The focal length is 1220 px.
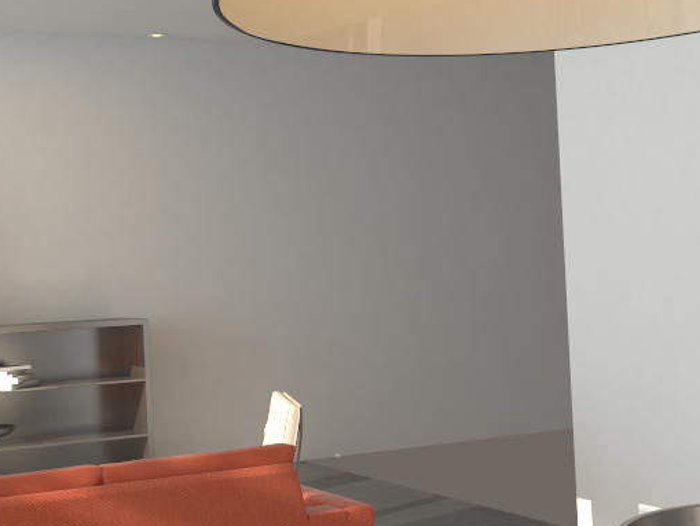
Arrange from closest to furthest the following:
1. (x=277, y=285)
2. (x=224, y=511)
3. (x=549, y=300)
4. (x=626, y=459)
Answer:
(x=224, y=511) < (x=626, y=459) < (x=277, y=285) < (x=549, y=300)

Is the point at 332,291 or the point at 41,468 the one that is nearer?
the point at 41,468

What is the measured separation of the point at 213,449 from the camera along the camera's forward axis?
8864 mm

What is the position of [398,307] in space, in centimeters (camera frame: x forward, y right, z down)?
(967, 38, 35)

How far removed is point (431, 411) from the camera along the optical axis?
979 centimetres

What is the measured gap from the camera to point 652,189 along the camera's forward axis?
5530mm

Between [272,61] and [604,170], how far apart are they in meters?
3.99

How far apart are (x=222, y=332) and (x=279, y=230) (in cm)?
90

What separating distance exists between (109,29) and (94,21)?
0.95 feet

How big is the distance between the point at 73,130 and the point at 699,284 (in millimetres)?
4743

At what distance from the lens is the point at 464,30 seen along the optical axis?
1274mm

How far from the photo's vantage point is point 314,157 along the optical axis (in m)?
9.35

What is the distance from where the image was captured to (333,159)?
9.43 m

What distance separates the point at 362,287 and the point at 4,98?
3076 millimetres

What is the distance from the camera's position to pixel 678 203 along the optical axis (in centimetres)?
539

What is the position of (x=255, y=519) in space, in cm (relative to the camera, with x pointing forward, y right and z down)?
(374, -29, 79)

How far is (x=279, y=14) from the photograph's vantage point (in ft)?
3.75

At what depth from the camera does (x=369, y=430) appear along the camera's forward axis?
9.51m

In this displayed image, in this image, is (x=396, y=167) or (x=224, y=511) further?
(x=396, y=167)

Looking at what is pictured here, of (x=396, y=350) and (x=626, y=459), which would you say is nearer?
(x=626, y=459)

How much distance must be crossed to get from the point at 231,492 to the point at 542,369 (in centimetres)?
694

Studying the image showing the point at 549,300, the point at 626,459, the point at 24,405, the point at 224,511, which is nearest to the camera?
the point at 224,511

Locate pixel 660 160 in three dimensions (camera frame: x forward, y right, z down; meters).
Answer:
(5.48, 1.36, -0.45)
